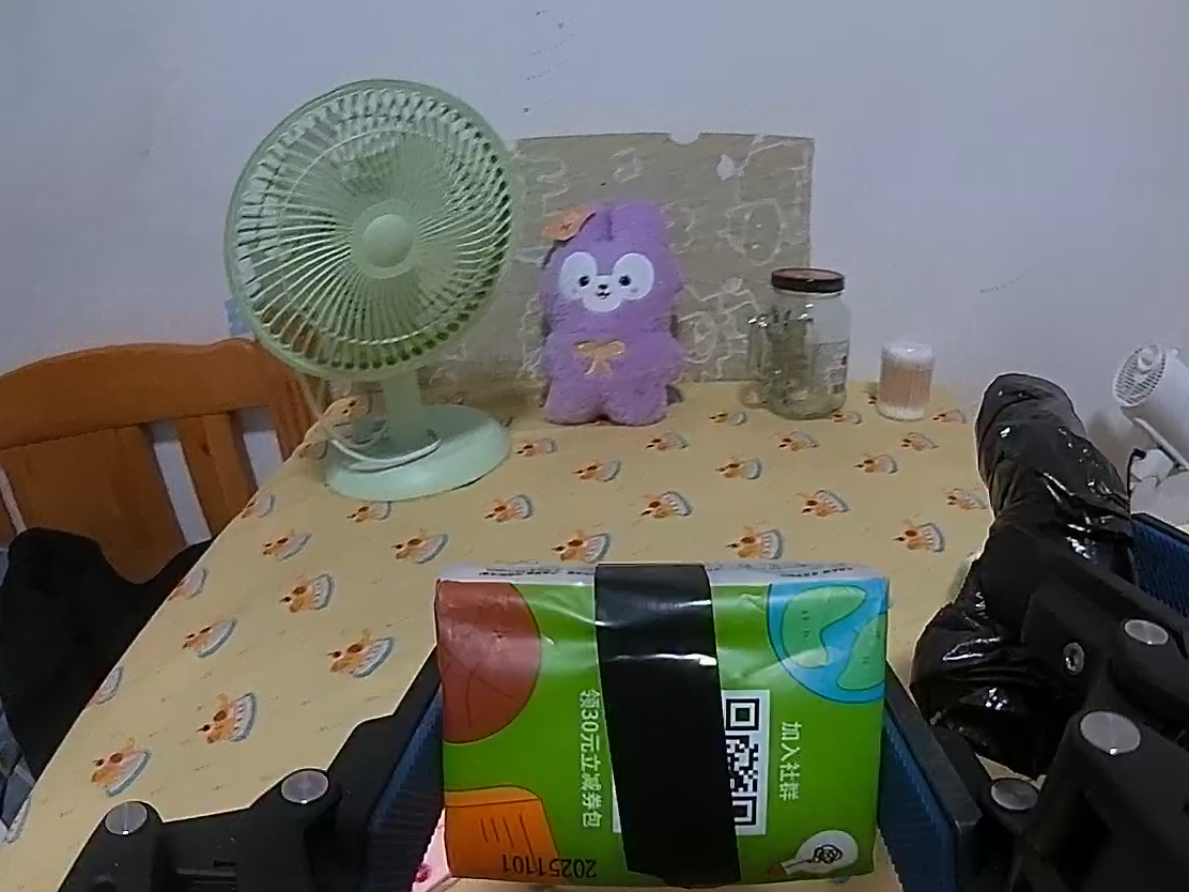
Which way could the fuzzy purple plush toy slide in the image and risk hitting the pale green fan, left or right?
Left

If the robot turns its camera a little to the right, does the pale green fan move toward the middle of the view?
No

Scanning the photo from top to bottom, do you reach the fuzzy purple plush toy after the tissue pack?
No

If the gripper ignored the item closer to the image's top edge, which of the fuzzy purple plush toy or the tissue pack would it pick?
The tissue pack

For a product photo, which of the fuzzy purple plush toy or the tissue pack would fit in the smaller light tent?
The tissue pack

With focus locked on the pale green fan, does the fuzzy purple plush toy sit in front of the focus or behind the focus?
Behind the focus

